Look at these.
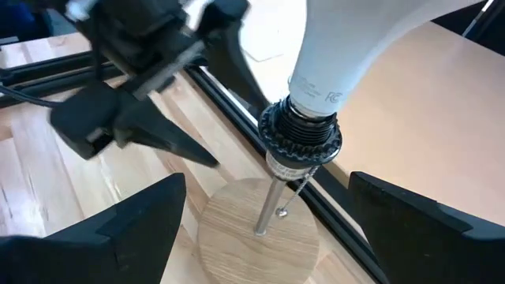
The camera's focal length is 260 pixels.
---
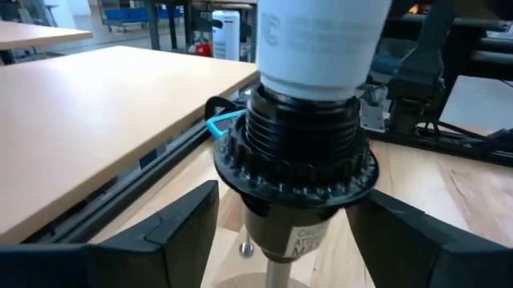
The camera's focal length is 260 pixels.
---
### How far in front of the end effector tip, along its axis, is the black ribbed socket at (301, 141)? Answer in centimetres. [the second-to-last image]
4.2

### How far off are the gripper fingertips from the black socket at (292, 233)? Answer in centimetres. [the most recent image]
2.4

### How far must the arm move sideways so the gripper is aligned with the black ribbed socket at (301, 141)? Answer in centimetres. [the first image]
right by 1.7

